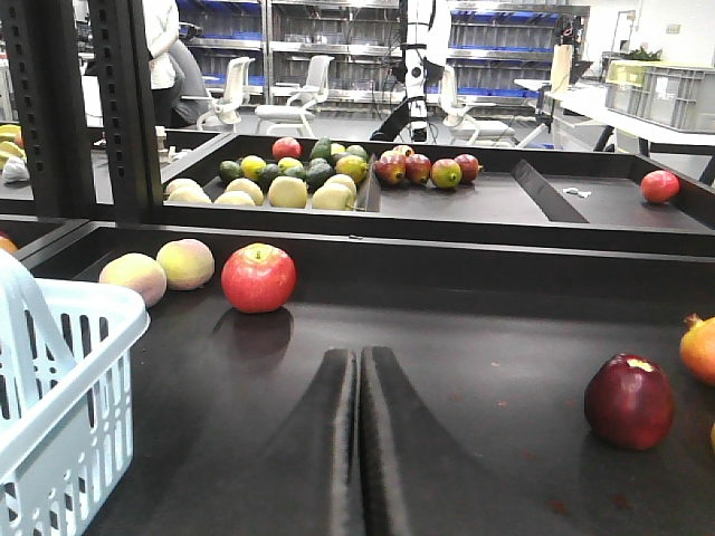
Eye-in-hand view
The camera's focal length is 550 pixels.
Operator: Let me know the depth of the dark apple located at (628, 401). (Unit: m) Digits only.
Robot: 0.496
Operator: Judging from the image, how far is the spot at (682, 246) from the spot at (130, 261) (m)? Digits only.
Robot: 0.863
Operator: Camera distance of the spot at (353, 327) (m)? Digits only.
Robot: 0.730
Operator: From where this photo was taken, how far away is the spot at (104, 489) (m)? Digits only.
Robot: 0.432
